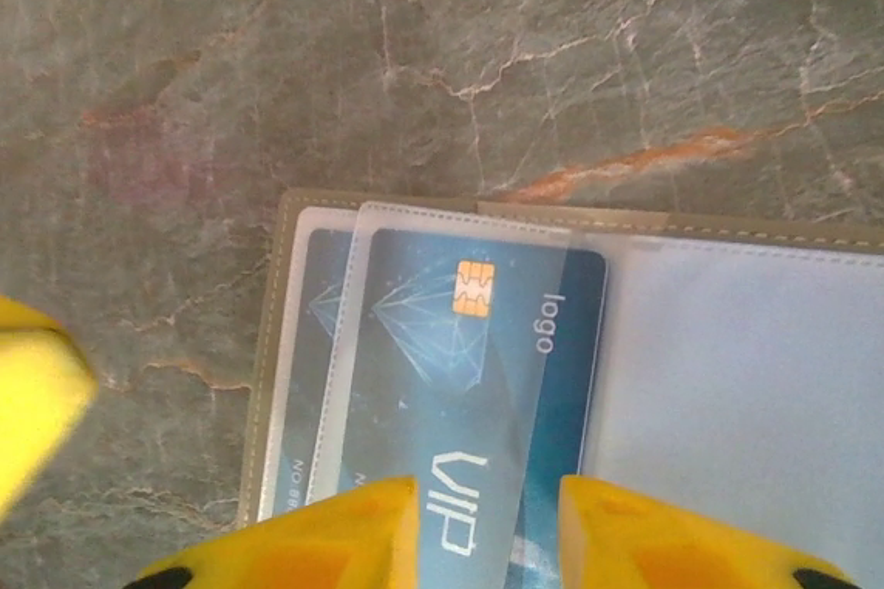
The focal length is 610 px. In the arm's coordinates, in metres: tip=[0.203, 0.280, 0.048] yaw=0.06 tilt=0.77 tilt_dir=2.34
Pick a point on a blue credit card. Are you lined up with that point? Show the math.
Blue credit card: pixel (479, 330)
Spot straight below the gripper: (558, 476)
Gap right in the image ≈ -0.017 m
Gap up in the image ≈ 0.027 m
Image right, in the arm's axes = (cos(yaw), sin(yaw)) = (cos(0.06), sin(0.06)) = (0.998, 0.060)
Image up, in the arm's axes = (-sin(yaw), cos(yaw)) = (-0.060, 0.998)
Move = gap right * image right + gap up * image up = -0.017 * (0.998, 0.060) + 0.027 * (-0.060, 0.998) = (-0.019, 0.026) m
New position = tip + move = (0.203, 0.280) + (-0.019, 0.026) = (0.184, 0.306) m
Length of the move = sqrt((-0.019)^2 + 0.026^2) = 0.032 m
Lined up (within 0.02 m)? 0.032 >= 0.02, so no
